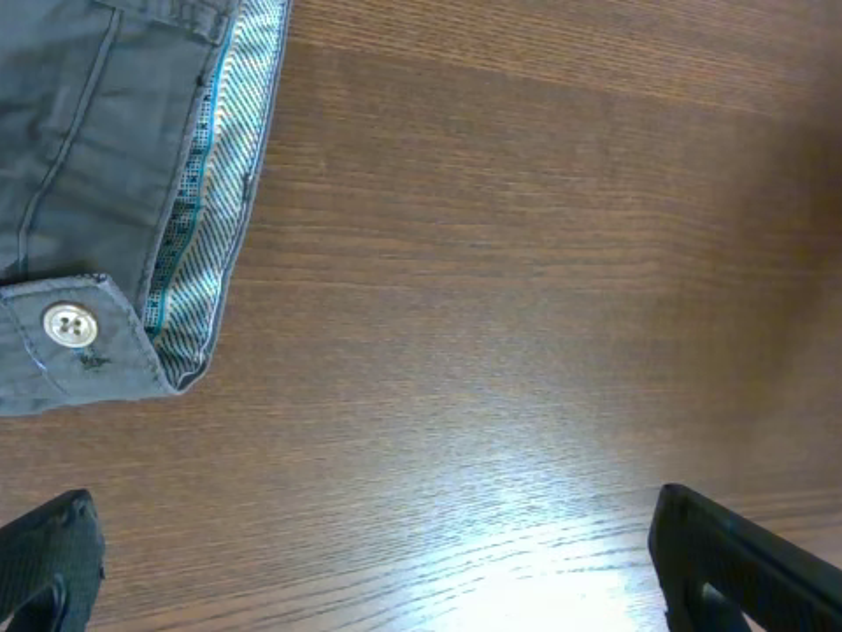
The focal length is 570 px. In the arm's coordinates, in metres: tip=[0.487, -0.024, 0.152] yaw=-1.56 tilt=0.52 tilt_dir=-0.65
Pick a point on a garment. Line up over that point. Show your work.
Garment: pixel (46, 125)
Spot straight below the gripper: (254, 374)
Error right in the image ≈ -0.072 m
Error up in the image ≈ 0.091 m
Image right, in the arm's axes = (cos(yaw), sin(yaw)) = (cos(-1.56), sin(-1.56)) = (0.011, -1.000)
Image up, in the arm's axes = (-sin(yaw), cos(yaw)) = (1.000, 0.011)
Move = error right × image right + error up × image up = -0.072 × (0.011, -1.000) + 0.091 × (1.000, 0.011) = (0.090, 0.073) m
Goal = tip + move = (0.487, -0.024) + (0.090, 0.073) = (0.577, 0.049) m
Length of the move = √(0.090² + 0.073²) = 0.116 m
Lined up before moving (within 0.02 m)? 0.116 ≥ 0.02, so no
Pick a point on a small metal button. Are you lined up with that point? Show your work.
Small metal button: pixel (69, 322)
Spot straight below the gripper: (254, 374)
Error right in the image ≈ -0.062 m
Error up in the image ≈ 0.027 m
Image right, in the arm's axes = (cos(yaw), sin(yaw)) = (cos(-1.56), sin(-1.56)) = (0.011, -1.000)
Image up, in the arm's axes = (-sin(yaw), cos(yaw)) = (1.000, 0.011)
Move = error right × image right + error up × image up = -0.062 × (0.011, -1.000) + 0.027 × (1.000, 0.011) = (0.026, 0.062) m
Goal = tip + move = (0.487, -0.024) + (0.026, 0.062) = (0.513, 0.038) m
Length of the move = √(0.026² + 0.062²) = 0.067 m
Lined up (within 0.02 m)? 0.067 ≥ 0.02, so no
